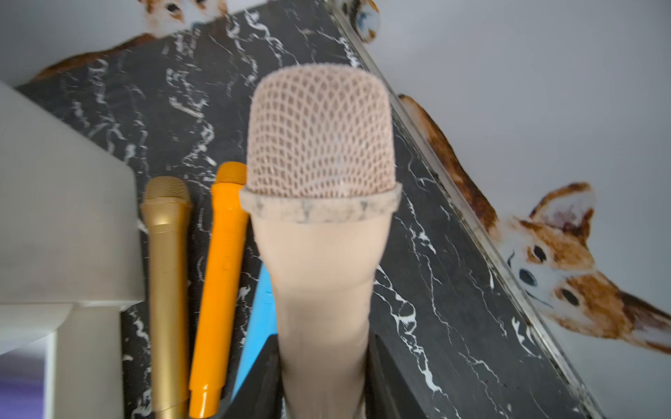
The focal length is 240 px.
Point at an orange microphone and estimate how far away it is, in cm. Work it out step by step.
Position in the image: (217, 289)
Edge pixels: (203, 289), (237, 293)
Apparent span = √((237 − 203)² + (293 − 289)²) = 34 px
True span ≈ 3.3 cm
Distance from the camera = focal length × true span / apparent span = 240 × 3.3 / 34 = 23.3 cm
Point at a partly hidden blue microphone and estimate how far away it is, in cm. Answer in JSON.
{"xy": [259, 319], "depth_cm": 22.5}
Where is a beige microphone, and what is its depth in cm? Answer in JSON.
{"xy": [319, 235], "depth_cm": 5.7}
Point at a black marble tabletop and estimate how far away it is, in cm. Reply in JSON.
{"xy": [417, 289], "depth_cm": 26.1}
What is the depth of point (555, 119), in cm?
21.6
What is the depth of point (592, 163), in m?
0.204
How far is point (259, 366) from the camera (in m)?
0.078
